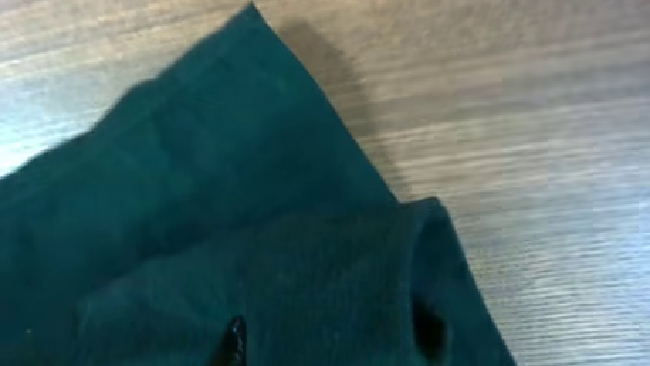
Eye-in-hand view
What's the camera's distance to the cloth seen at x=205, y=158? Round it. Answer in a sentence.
In camera coordinates, the cloth seen at x=205, y=158 has a depth of 7 in.
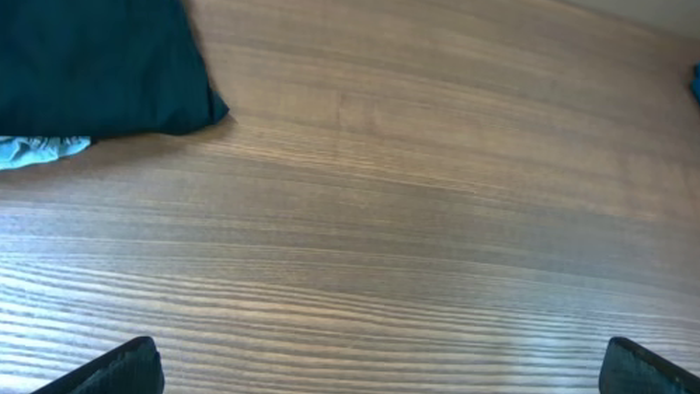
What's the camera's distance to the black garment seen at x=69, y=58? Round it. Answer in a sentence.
In camera coordinates, the black garment seen at x=69, y=58 has a depth of 14 in.
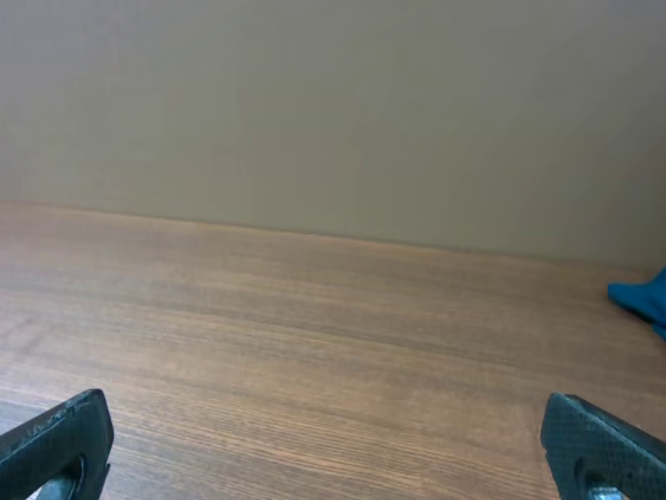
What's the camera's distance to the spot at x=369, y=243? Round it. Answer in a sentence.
In camera coordinates, the spot at x=369, y=243 has a depth of 25 in.
